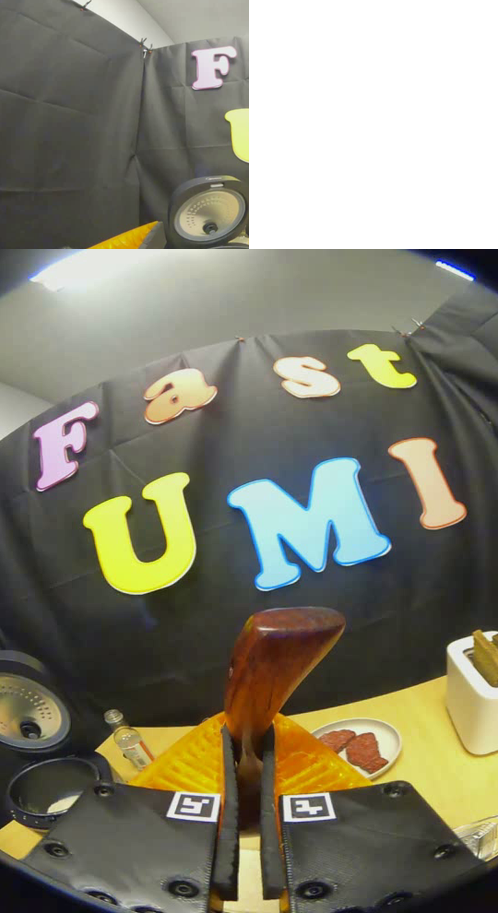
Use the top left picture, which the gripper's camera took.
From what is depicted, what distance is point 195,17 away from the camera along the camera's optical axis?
2.60m

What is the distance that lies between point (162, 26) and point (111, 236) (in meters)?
3.77

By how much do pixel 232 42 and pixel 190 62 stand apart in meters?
0.38

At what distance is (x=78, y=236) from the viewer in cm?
72.1

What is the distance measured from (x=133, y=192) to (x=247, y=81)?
1045mm

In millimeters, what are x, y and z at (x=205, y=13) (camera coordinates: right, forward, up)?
(1135, 2431, 2223)

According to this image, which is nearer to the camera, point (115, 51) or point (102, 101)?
point (102, 101)

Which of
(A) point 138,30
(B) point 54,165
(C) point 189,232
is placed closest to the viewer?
(C) point 189,232

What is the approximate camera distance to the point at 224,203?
0.42m

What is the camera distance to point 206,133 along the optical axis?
3.117 feet

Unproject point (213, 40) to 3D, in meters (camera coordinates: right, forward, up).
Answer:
(0.624, 1.189, 0.766)

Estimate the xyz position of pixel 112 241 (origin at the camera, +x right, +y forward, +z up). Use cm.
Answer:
(-2.2, 12.1, -10.2)

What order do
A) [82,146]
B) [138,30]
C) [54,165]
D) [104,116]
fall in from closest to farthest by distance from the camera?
1. [54,165]
2. [82,146]
3. [104,116]
4. [138,30]

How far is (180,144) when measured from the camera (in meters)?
1.03

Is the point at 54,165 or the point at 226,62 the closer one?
the point at 54,165

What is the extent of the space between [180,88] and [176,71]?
181mm

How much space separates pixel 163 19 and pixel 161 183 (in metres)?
3.33

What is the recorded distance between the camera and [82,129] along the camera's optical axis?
94.1cm

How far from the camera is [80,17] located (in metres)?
1.03

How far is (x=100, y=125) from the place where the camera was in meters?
1.03

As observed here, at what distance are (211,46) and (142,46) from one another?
0.59m

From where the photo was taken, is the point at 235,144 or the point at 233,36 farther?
the point at 233,36

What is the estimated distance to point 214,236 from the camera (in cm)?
41.1
